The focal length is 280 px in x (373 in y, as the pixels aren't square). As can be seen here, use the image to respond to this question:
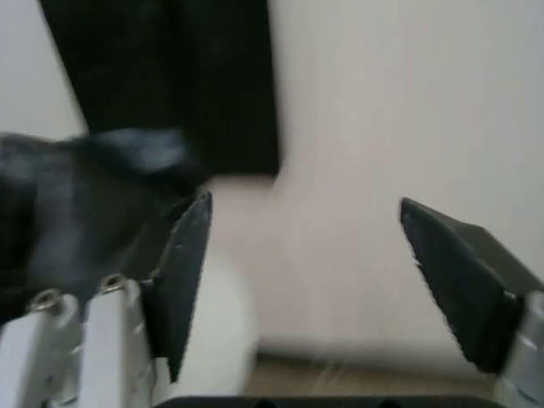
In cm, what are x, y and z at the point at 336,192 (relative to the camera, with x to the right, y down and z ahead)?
(11.5, -1.6, 50.8)

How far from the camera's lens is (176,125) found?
0.474m

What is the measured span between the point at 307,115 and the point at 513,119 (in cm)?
29.9

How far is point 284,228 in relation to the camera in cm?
56.1

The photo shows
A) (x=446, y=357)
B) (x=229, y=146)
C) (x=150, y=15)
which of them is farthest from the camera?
(x=446, y=357)

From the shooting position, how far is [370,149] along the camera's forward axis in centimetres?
46.4

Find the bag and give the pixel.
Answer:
(71, 196)

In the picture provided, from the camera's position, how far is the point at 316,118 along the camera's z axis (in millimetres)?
456

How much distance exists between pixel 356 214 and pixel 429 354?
0.344 m

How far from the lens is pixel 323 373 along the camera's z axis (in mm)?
683

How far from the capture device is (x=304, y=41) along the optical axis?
41.0cm

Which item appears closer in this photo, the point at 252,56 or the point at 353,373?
the point at 252,56

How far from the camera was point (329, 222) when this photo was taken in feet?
1.765

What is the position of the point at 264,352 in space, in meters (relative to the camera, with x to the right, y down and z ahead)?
(-0.021, 0.286, 0.723)

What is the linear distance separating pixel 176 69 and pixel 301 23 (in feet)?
0.638

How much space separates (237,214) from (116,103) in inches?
9.98

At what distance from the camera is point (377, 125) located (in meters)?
0.445

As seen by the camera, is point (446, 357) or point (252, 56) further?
point (446, 357)
